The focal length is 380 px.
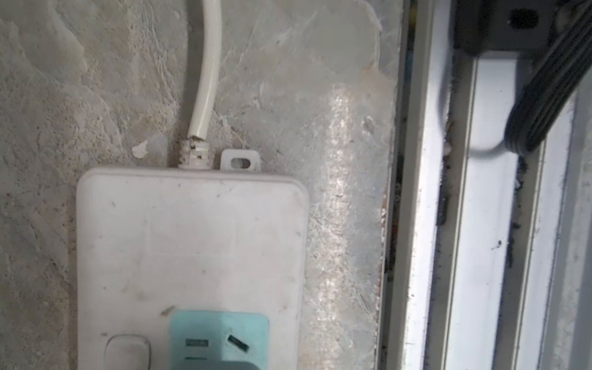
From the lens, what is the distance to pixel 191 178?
0.396 feet

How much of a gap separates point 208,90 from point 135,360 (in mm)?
92

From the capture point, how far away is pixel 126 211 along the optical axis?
0.115m

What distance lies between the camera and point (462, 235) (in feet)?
0.572

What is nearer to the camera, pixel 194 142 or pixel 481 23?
pixel 194 142

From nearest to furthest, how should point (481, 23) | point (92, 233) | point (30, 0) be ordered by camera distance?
point (92, 233) < point (30, 0) < point (481, 23)

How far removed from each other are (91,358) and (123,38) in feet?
0.368

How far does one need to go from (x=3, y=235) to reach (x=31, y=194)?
0.066ft

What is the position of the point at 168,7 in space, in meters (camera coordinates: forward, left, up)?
(0.145, 0.050, 0.063)

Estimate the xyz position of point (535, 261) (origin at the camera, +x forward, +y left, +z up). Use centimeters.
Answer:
(18.1, -9.5, -3.1)

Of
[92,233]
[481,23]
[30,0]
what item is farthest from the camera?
[481,23]

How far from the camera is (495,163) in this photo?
0.176 m

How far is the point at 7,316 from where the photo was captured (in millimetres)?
133

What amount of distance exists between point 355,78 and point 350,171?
0.034 meters

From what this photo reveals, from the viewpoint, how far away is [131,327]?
0.117m

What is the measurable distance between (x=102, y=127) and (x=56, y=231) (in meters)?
0.044

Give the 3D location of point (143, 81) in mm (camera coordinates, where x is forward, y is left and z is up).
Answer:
(144, 60, 38)

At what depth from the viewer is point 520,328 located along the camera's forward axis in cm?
18.2

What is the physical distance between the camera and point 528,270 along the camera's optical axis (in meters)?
0.181

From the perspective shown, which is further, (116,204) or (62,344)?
(62,344)

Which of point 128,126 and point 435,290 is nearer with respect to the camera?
point 128,126

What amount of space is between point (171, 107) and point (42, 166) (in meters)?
0.056

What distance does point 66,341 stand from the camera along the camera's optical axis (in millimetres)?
139
